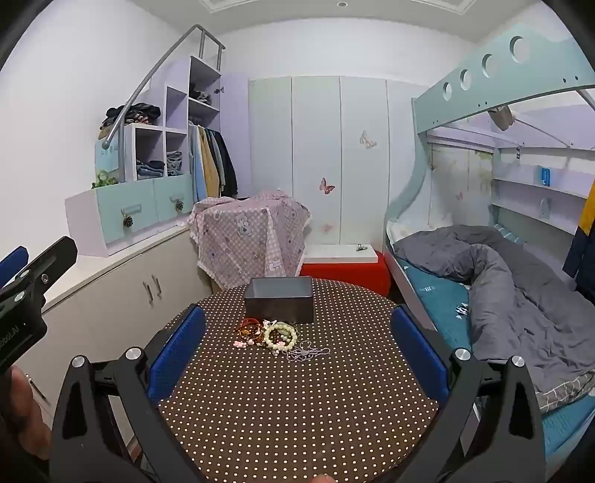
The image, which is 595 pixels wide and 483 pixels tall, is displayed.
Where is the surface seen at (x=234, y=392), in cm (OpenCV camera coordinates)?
(-9.4, 22.9, 29.0)

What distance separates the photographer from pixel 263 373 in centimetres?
33.1

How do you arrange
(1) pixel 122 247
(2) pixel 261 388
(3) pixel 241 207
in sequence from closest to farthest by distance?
(2) pixel 261 388 < (1) pixel 122 247 < (3) pixel 241 207

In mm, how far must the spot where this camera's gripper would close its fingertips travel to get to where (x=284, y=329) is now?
333

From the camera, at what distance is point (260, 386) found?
0.303 metres

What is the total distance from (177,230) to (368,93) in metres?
1.709

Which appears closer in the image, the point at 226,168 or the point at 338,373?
the point at 338,373

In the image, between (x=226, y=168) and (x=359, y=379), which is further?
(x=226, y=168)

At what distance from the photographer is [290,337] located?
41.7cm

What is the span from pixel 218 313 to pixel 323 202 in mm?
1473

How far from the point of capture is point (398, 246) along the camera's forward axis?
1.505m

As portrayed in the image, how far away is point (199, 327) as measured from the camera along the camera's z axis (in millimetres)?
103

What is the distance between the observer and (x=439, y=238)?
4.535ft

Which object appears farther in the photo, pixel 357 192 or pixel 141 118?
pixel 357 192

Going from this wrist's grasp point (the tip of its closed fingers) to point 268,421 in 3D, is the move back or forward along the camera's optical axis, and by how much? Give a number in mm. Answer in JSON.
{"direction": "forward", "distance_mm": 110}

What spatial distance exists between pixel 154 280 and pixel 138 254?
155 mm

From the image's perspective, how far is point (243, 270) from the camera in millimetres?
1256

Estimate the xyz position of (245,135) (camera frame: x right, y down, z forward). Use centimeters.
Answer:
(-40.1, -86.2, 166.8)

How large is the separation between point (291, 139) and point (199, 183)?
824 mm

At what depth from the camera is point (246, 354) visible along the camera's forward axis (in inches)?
14.74

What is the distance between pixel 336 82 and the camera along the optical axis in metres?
1.515

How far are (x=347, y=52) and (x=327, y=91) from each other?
0.451 m

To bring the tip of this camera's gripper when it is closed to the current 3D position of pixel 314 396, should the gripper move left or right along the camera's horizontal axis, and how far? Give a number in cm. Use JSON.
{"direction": "right", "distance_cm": 2.5}

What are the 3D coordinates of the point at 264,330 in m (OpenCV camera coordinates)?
(-0.064, 0.175, 0.433)

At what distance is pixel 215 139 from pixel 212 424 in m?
1.678

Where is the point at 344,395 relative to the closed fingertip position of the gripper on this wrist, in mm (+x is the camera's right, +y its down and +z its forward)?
(70, 187, 150)

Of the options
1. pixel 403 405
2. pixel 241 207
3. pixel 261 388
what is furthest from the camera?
pixel 241 207
